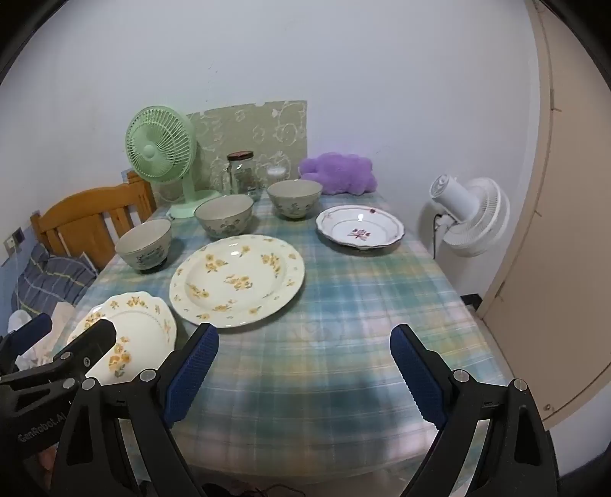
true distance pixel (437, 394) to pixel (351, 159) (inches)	26.3
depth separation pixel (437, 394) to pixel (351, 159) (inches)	22.3
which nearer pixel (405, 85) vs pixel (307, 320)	pixel (307, 320)
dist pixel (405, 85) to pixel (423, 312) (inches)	26.9
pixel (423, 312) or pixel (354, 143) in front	pixel (423, 312)
